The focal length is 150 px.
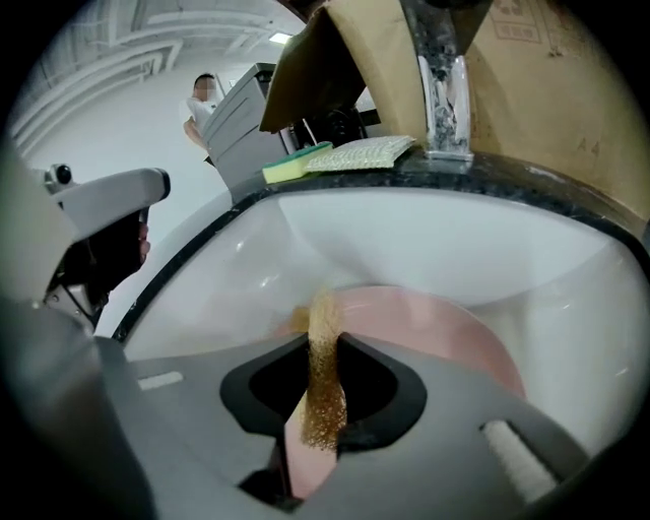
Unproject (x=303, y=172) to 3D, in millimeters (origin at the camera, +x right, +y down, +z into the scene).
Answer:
(-26, -95, 156)

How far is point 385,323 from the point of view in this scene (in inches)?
6.64

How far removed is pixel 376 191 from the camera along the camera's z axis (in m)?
0.13

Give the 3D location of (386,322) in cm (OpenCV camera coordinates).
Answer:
(7.1, 7.8, 16.9)

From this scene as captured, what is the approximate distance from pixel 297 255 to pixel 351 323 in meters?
0.12

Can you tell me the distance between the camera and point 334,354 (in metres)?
0.10

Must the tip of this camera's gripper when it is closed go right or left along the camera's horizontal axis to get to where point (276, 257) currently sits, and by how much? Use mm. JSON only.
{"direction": "left", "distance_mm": 65}

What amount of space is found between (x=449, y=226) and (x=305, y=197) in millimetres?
159

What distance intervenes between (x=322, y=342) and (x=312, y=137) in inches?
20.94

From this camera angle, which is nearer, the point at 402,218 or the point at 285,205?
the point at 402,218

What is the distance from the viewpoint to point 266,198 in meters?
0.20

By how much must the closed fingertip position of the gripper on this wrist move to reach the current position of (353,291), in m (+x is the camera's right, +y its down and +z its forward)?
(0.041, -0.010, 0.081)

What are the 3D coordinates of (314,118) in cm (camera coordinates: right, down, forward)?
(-3.9, -43.2, 37.8)

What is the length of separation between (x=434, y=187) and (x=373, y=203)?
0.06m

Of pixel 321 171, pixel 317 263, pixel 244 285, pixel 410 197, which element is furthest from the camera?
pixel 317 263

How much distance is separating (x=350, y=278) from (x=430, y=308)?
4.32 inches

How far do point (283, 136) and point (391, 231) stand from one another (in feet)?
1.37

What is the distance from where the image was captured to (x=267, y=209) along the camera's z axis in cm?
20.4

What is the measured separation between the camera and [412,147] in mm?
158

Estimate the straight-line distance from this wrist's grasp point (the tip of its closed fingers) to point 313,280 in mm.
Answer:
118

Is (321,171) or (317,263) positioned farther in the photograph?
(317,263)

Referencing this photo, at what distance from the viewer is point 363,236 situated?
0.561ft

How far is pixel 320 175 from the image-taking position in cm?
14.5

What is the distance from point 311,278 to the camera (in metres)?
0.22

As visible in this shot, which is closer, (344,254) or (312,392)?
(312,392)

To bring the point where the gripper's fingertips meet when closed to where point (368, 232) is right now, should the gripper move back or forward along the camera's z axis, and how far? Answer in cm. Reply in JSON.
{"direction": "forward", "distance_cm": 5.7}

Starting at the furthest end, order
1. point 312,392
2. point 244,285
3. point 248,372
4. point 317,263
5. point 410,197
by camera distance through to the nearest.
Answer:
point 317,263, point 244,285, point 410,197, point 312,392, point 248,372
